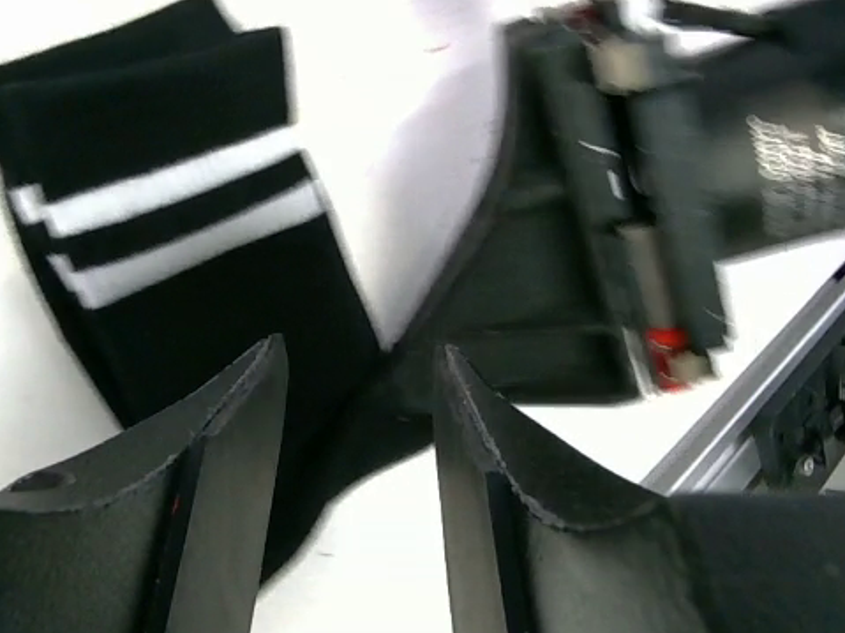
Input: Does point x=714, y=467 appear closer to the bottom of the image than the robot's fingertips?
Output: Yep
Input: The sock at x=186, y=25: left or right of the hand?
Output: Left
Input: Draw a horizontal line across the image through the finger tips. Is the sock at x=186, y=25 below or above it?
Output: Above
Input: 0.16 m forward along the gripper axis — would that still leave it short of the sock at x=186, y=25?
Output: Nope
